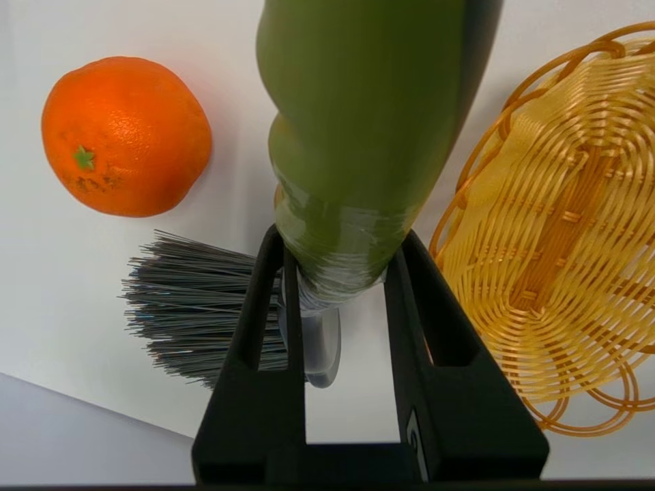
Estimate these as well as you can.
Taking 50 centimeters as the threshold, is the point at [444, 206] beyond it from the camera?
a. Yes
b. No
b. No
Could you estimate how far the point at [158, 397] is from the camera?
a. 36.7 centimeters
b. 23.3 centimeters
a. 36.7 centimeters
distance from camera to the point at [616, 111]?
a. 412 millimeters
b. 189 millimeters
b. 189 millimeters
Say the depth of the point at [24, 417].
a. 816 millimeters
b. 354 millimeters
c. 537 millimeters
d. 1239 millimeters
b. 354 millimeters
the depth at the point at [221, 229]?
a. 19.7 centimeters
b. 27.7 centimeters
b. 27.7 centimeters
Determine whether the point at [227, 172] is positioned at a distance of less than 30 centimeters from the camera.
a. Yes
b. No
a. Yes
